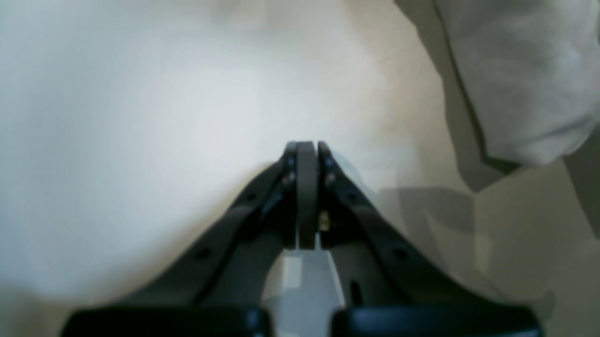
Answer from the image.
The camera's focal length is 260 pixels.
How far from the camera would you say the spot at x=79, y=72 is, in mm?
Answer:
135 millimeters.
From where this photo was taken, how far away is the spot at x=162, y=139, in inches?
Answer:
5.3 inches.
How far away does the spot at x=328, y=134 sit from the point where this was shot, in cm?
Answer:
12.7 centimeters.
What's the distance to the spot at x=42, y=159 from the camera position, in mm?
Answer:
140 millimeters.
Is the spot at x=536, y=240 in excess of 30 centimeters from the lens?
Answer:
No.
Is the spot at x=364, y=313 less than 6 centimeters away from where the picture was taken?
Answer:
Yes.
